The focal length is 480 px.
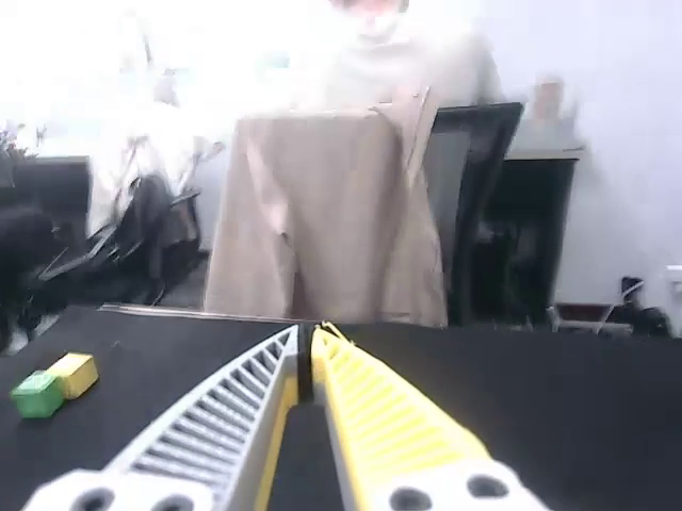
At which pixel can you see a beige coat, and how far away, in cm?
[319,213], 73.4 cm

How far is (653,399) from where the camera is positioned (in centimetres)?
44.8

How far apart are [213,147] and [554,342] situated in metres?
1.15

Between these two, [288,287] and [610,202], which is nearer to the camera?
[288,287]

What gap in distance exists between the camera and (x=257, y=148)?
72.1 centimetres

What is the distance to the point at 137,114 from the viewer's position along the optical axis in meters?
1.32

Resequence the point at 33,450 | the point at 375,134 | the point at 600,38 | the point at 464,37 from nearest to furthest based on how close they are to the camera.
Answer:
1. the point at 33,450
2. the point at 375,134
3. the point at 464,37
4. the point at 600,38

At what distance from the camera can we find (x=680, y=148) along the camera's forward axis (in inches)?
45.75

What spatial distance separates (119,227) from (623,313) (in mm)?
1350

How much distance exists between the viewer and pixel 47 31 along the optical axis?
1448 mm

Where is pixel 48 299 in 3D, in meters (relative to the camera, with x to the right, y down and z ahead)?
(-0.732, 0.132, 1.270)

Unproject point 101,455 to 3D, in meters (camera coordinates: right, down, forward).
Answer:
(-0.198, 0.179, 0.423)

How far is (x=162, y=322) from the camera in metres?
0.63

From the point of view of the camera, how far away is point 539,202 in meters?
1.24

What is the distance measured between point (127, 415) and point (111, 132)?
3.456 ft

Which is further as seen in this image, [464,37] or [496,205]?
[496,205]

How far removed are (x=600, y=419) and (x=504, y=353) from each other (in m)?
0.11

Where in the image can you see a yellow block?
(72, 373)

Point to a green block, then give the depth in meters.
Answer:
(37, 395), 0.463 meters

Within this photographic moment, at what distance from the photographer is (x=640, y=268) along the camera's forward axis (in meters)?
1.28
